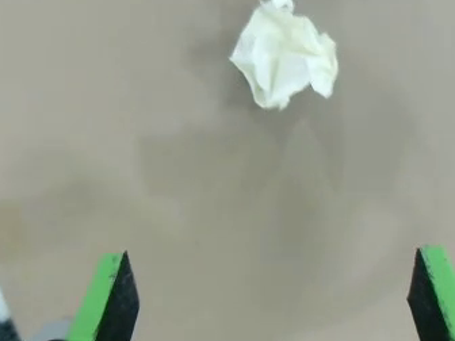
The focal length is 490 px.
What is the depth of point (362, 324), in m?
0.32
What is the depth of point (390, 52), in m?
0.29
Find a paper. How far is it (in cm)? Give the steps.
Location: (283, 57)
Edge pixels: (250, 89), (316, 28)
Size in pixels = √((316 − 250)² + (89 − 28)²) = 90 px
Physical size ≈ 5.1 cm
Depth = focal length × physical size / size in pixels = 490 × 5.1 / 90 = 27.8 cm
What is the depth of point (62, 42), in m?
0.28
